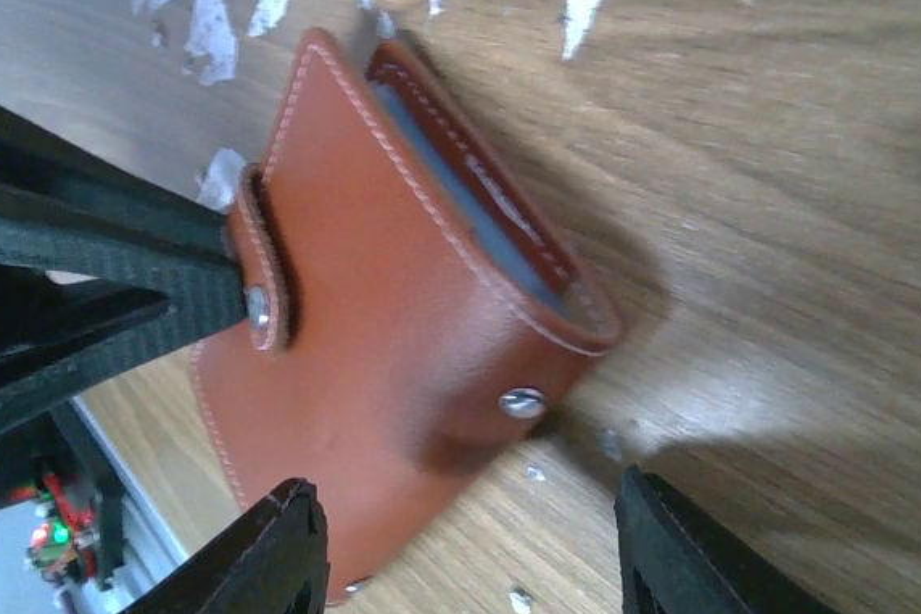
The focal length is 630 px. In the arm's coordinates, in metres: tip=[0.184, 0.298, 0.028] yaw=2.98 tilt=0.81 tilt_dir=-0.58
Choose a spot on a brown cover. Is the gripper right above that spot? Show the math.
Brown cover: at (379, 369)
Going straight down, the gripper lands at: (547, 473)
Error right in the image ≈ -0.023 m
Error up in the image ≈ 0.018 m
Image right, in the arm's axes = (cos(yaw), sin(yaw)) = (cos(2.98), sin(2.98)) = (-0.987, 0.161)
Image up, in the arm's axes = (-sin(yaw), cos(yaw)) = (-0.161, -0.987)
Move = error right × image right + error up × image up = -0.023 × (-0.987, 0.161) + 0.018 × (-0.161, -0.987) = (0.020, -0.021) m
Target = tip + move = (0.184, 0.298) + (0.020, -0.021) = (0.204, 0.277) m
Distance to move = √(0.020² + (-0.021)²) = 0.029 m
Lined up (within 0.02 m)? 0.029 ≥ 0.02, so no
